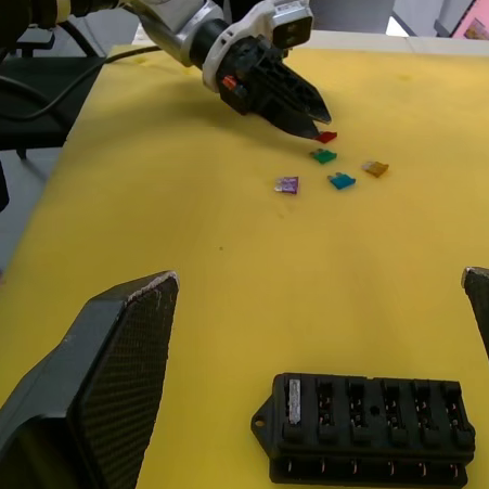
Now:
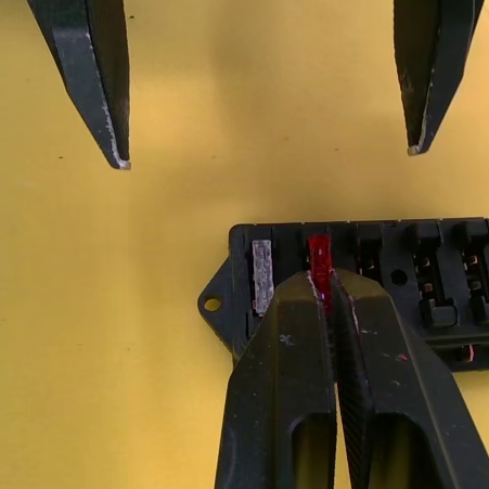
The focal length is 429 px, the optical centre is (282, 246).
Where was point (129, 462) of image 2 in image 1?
out of view
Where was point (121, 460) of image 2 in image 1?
out of view
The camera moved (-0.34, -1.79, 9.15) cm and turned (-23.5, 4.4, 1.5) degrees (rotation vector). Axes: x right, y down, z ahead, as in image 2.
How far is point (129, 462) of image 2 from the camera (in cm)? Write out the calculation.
Match in image 1: out of view, so can't triangulate
Depth ≈ 11.6 cm
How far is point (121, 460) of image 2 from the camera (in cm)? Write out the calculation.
Match in image 1: out of view, so can't triangulate
Depth ≈ 11.6 cm
